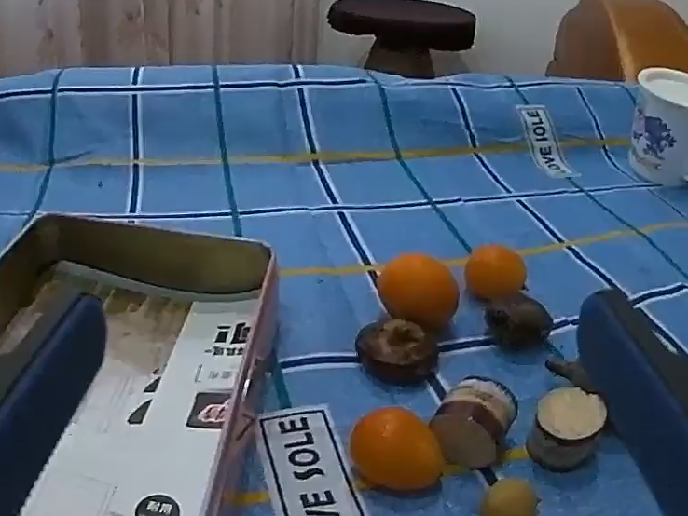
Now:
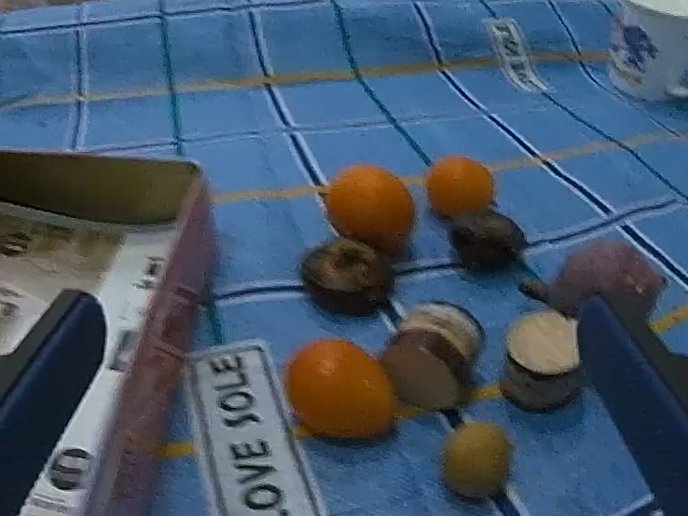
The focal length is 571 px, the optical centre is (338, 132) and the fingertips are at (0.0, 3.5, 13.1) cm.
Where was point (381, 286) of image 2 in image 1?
[428, 361]
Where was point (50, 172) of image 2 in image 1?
[122, 240]
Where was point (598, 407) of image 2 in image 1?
[610, 462]
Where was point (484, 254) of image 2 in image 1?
[516, 335]
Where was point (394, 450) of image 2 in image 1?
[440, 501]
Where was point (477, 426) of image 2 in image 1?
[509, 482]
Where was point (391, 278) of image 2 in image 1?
[435, 354]
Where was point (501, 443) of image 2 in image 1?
[529, 496]
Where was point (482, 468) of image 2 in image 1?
[513, 515]
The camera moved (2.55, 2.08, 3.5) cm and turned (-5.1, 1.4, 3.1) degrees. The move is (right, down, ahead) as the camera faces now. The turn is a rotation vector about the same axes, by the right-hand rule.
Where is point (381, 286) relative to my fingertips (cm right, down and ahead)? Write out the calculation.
Same point in image 1: (428, 361)
Lens distortion: too large to triangulate
Depth by eye ≈ 24.8 cm
Right of the camera ≈ 1.9 cm
Down from the camera ≈ 6.9 cm
Offset = (right, down, depth) - fingertips = (1.9, 6.9, 24.8) - (0.0, 3.5, 13.1) = (1.9, 3.4, 11.7) cm
Would closing now pinch that exact spot? no
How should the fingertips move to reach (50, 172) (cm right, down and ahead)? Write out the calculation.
Same point in image 1: (122, 240)
Lens distortion: too large to triangulate
Depth by eye ≈ 28.0 cm
Right of the camera ≈ -15.6 cm
Down from the camera ≈ 2.2 cm
Offset = (right, down, depth) - fingertips = (-15.6, 2.2, 28.0) - (0.0, 3.5, 13.1) = (-15.6, -1.3, 14.9) cm
Would closing now pinch that exact spot? no
